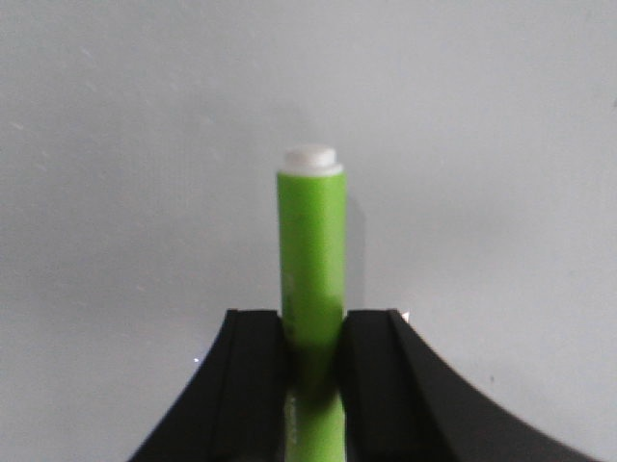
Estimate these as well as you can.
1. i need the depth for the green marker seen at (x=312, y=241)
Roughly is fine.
Maybe 9 centimetres.
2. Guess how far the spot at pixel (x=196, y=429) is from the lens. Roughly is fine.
It's roughly 8 centimetres from the lens.
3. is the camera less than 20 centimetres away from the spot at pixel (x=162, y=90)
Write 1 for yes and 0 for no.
1
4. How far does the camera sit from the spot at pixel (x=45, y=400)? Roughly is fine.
It's 14 centimetres away.
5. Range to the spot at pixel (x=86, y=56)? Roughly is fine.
Depth: 13 centimetres.
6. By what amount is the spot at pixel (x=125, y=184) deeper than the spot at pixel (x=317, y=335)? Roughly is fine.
The spot at pixel (x=125, y=184) is farther by 3 centimetres.
